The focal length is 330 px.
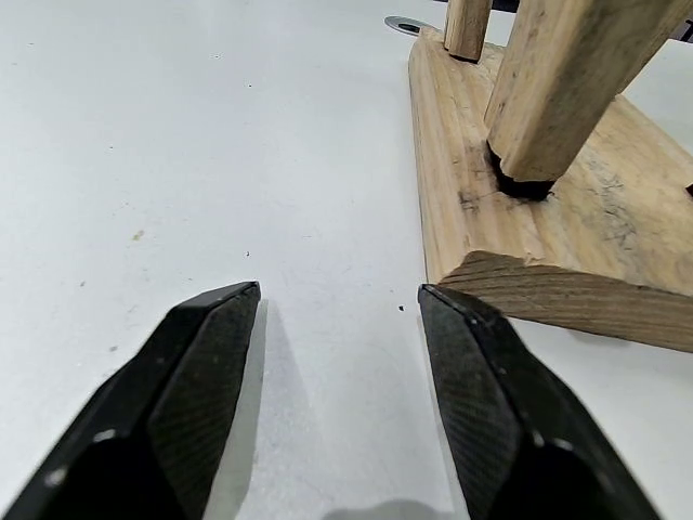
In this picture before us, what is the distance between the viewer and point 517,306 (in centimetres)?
10.5

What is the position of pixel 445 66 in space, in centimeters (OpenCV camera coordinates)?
(5.7, -12.4, 19.3)

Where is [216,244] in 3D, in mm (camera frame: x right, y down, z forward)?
(-47, -12, 115)

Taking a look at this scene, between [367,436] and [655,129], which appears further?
[655,129]

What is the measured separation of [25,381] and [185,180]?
0.272 feet

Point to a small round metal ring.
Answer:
(406, 22)

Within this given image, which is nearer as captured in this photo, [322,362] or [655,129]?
[322,362]

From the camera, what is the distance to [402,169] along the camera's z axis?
0.542 feet

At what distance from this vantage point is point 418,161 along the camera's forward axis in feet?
0.552

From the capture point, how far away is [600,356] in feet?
0.361

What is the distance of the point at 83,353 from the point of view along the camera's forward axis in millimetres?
89

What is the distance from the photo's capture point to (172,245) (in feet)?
0.368

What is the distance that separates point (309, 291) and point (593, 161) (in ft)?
0.441

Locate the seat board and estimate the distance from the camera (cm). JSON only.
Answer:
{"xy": [563, 249], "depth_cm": 9.7}

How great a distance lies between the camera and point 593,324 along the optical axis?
0.363 feet

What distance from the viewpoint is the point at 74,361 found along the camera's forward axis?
0.087 meters

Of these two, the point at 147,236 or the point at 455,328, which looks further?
the point at 147,236

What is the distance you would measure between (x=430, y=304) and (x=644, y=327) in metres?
0.081

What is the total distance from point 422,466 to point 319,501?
27 mm
